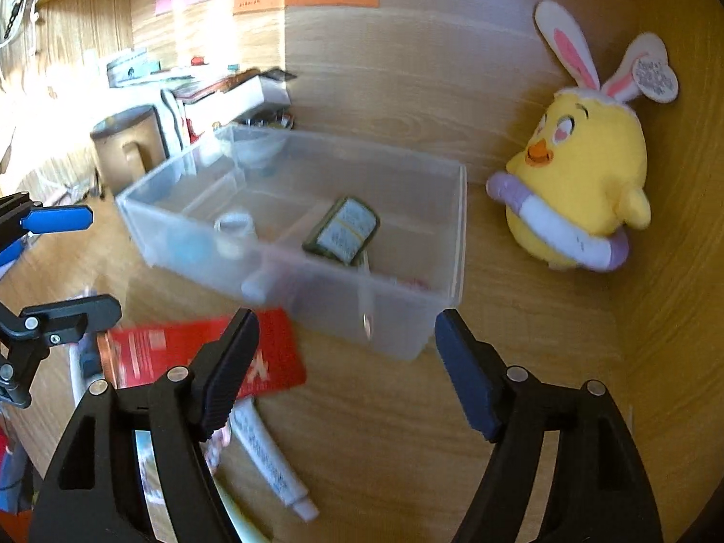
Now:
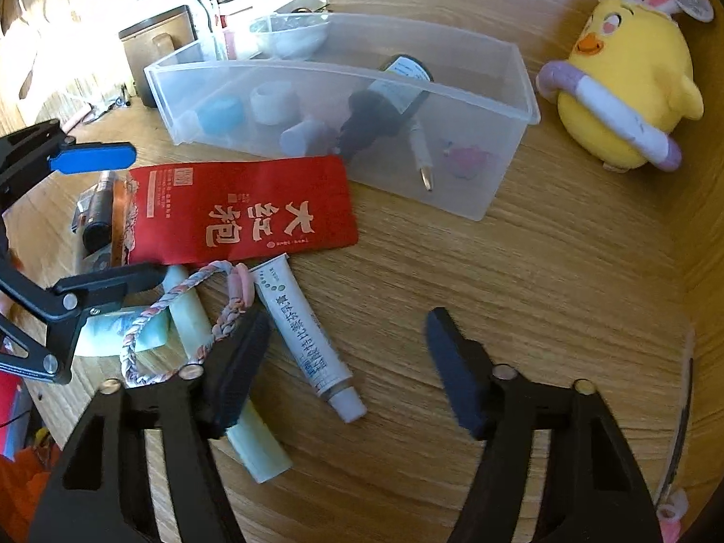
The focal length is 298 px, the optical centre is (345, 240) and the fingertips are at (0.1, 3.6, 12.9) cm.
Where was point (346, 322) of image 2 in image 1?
[302, 451]
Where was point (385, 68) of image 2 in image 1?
[334, 213]
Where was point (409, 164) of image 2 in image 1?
[354, 310]
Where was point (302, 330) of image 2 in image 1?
[269, 462]
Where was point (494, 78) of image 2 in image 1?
[439, 210]
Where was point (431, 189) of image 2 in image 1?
[371, 335]
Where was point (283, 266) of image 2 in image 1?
[251, 410]
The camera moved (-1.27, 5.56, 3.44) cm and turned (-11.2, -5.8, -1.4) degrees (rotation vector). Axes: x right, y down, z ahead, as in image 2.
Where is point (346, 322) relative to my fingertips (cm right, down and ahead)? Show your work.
In image 1: (302, 451)
Lens distortion: too large to triangulate
Depth ≈ 12.8 cm
Right of the camera = (x − centre x) × depth ÷ focal length = (346 − 345) × 12.8 ÷ 298 = 0.0 cm
Down from the camera = (y − centre y) × depth ÷ focal length = (322 − 240) × 12.8 ÷ 298 = 3.5 cm
From the fingertips = (right, down, depth) − fingertips = (0.0, 3.5, 12.8) − (0.1, 3.6, 12.9) = (-0.1, -0.1, -0.1) cm
Between the fingers? yes
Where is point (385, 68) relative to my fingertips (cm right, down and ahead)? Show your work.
In image 1: (334, 213)
Lens distortion: too large to triangulate
Depth ≈ 17.8 cm
Right of the camera ≈ 2.7 cm
Down from the camera ≈ -11.7 cm
From the fingertips = (right, down, depth) − fingertips = (2.7, -11.7, 17.8) − (0.1, 3.6, 12.9) = (2.6, -15.3, 4.9) cm
Between the fingers? no
